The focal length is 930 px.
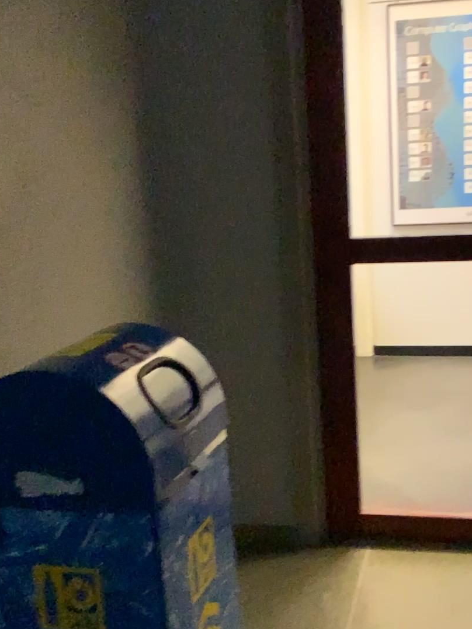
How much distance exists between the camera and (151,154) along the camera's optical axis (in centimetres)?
315

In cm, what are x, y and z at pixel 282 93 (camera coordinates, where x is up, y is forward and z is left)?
(71, 300, -15)

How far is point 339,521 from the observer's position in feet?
10.8

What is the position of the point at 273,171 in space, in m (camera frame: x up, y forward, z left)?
(0.47, 3.06, -0.12)

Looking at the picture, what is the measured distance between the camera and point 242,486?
3.32 m

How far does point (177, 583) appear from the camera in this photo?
1.66 m

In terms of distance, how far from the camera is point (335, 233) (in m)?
3.11

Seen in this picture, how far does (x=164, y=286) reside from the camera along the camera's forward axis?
3258 mm

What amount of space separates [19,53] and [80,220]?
0.51 meters

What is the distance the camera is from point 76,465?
155 centimetres

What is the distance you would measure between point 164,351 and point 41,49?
1042 mm

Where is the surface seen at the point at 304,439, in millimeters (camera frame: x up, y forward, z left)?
(-432, 3197, -237)

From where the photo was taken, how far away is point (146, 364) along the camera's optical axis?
170 cm

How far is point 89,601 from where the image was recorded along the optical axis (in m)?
1.61
